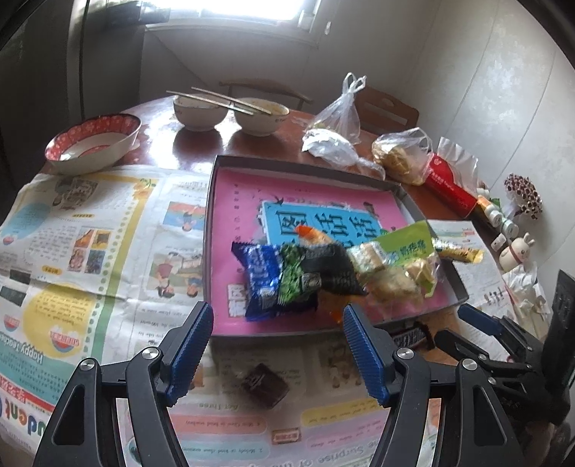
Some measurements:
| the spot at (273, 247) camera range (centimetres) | 20.7 |
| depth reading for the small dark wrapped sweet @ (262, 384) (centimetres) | 13.4 |
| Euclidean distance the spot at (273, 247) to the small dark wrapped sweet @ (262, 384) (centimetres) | 11.5 |
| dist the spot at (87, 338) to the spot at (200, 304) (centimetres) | 13.0 |
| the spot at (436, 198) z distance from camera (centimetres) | 50.8 |
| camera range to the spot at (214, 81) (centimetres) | 102.0 |
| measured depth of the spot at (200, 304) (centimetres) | 10.7 |
